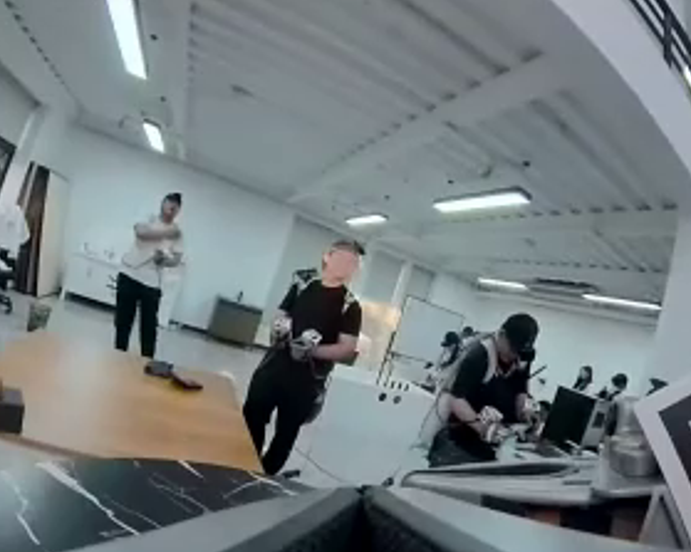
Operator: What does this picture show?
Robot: It shows a bright, white-walled workspace where several people are standing or working around tables and equipment.
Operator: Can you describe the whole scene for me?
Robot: This is a tilted view of a large indoor room with a ribbed ceiling and long bright lights. A wooden table is on the left, a person in dark clothes and gloves stands near the middle, and another in a black cap leans over a cluttered work surface on the right. More people are visible in the background, including one in a light top and dark trousers.
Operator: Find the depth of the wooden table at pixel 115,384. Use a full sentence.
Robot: The z-distance from the camera to the wooden table at pixel 115,384 is 1.33 meters.
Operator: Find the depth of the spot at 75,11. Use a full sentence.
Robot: Seen from the camera, the spot at 75,11 lies at a depth of 2.54 meters.
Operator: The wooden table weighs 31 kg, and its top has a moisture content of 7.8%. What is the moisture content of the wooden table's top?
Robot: The table top's moisture content is 7.8%.
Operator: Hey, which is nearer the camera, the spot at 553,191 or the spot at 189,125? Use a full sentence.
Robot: Out of the spot at 553,191 and the spot at 189,125, closest to the camera is the spot at 553,191.
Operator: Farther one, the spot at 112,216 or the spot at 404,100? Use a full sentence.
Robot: Between the spot at 112,216 and the spot at 404,100, the object deeper in the scene is the spot at 112,216.
